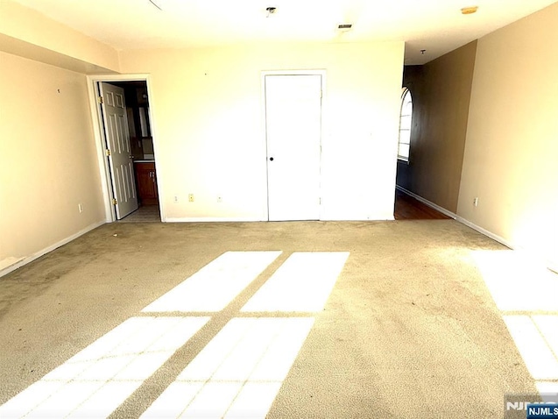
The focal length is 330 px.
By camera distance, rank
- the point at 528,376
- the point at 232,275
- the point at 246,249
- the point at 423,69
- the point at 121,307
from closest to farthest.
the point at 528,376
the point at 121,307
the point at 232,275
the point at 246,249
the point at 423,69

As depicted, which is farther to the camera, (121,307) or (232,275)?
(232,275)

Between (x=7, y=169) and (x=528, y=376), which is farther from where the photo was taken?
(x=7, y=169)

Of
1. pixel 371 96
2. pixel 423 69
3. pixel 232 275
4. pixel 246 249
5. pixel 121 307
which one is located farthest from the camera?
pixel 423 69

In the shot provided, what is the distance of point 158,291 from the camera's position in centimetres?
283

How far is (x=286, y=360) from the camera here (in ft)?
6.32

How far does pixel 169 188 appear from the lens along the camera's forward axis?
4987 mm

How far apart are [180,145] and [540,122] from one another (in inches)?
171

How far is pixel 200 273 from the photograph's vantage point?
3.16m

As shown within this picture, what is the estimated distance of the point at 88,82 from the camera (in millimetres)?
4664

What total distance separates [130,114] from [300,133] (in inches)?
139

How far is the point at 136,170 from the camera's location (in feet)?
19.7

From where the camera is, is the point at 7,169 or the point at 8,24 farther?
the point at 7,169

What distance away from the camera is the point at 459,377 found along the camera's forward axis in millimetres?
1771

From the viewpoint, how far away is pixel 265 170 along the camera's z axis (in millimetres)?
4856

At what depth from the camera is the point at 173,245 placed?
4.00 metres

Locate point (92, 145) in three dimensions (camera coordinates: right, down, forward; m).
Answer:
(-2.70, -0.93, 4.77)

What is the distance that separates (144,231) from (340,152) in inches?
118

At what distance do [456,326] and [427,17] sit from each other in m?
3.08

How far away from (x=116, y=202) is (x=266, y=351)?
4092 millimetres

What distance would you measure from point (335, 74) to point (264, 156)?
1.50 m

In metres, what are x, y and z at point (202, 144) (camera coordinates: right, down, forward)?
(-1.12, -0.96, 4.83)

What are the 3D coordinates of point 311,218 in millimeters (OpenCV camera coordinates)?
(491, 138, 4988)
